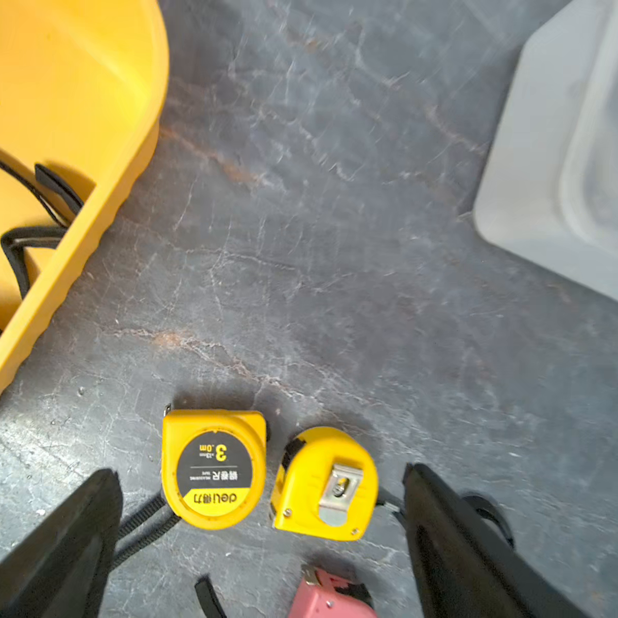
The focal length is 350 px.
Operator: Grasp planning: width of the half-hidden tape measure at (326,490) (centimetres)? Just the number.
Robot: 6.1
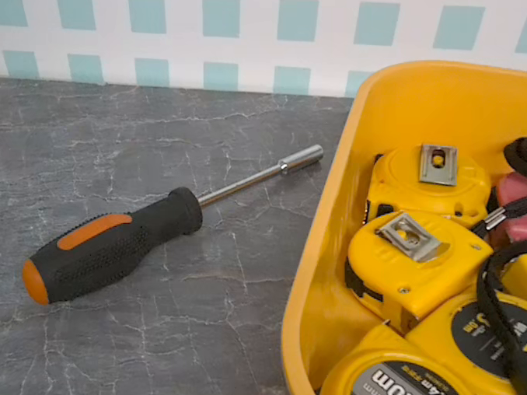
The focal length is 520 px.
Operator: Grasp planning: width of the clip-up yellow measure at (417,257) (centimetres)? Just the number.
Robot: 5.0
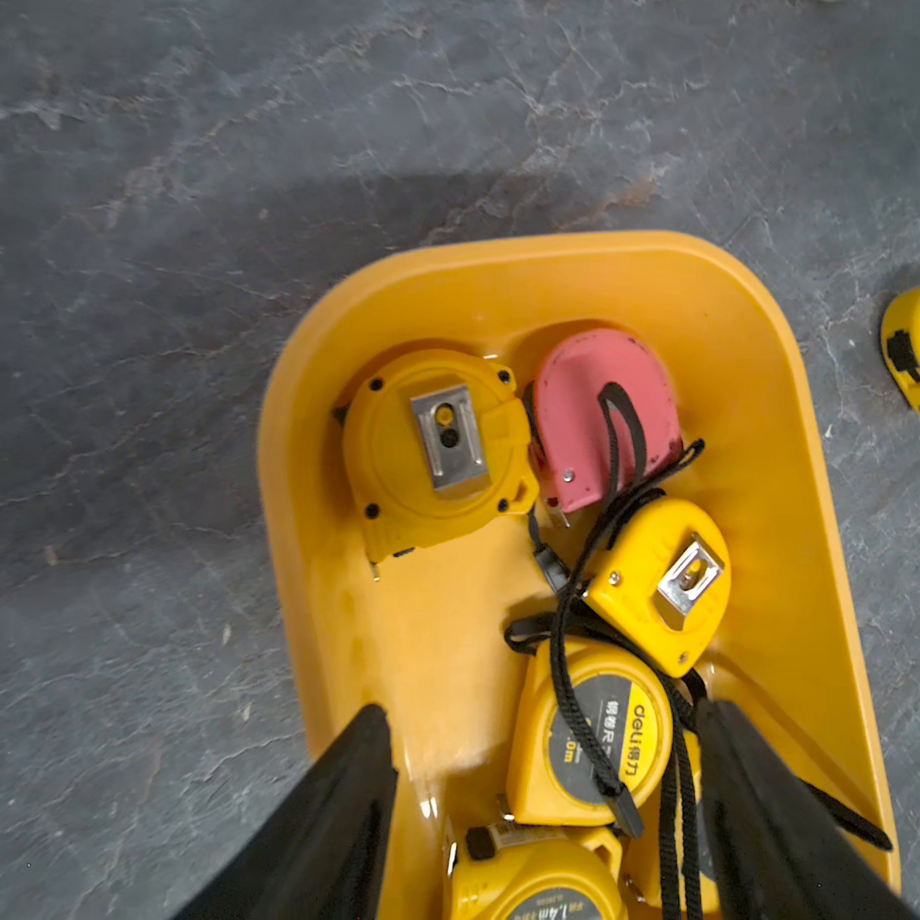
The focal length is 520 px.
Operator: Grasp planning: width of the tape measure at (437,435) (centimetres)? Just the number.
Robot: 5.9
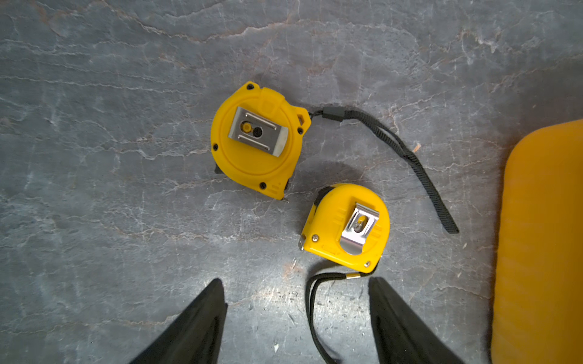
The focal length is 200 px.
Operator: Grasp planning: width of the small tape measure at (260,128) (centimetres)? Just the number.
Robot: 5.8
